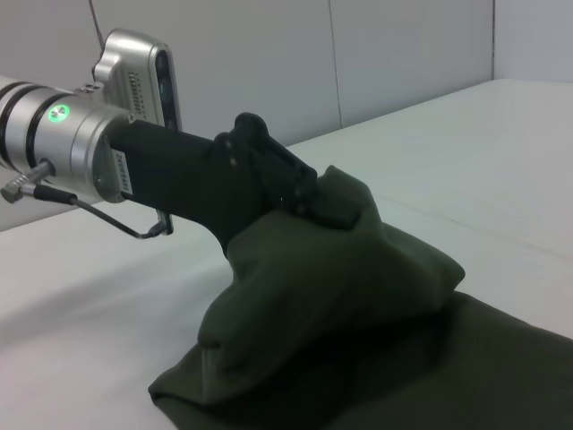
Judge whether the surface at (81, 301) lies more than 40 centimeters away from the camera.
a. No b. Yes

b. Yes

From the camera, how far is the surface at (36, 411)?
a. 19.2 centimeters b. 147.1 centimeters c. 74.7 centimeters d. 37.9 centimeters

d. 37.9 centimeters

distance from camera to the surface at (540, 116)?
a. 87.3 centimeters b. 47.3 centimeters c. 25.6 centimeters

a. 87.3 centimeters

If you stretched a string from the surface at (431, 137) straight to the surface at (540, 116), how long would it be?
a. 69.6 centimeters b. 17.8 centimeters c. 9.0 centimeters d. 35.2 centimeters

b. 17.8 centimeters

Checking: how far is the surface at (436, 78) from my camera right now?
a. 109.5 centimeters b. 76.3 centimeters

a. 109.5 centimeters

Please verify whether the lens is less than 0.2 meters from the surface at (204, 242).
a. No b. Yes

a. No

